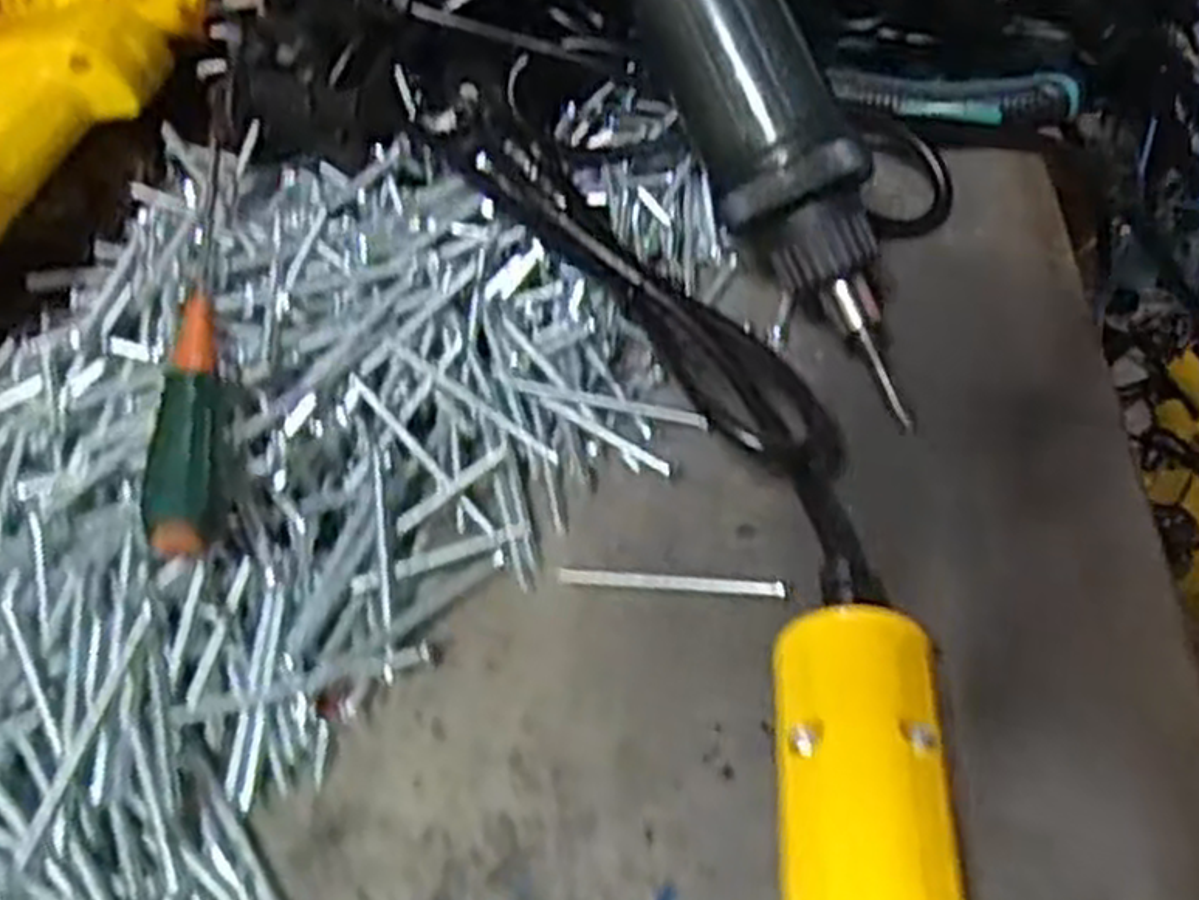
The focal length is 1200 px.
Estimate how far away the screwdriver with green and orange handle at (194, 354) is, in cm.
32.2
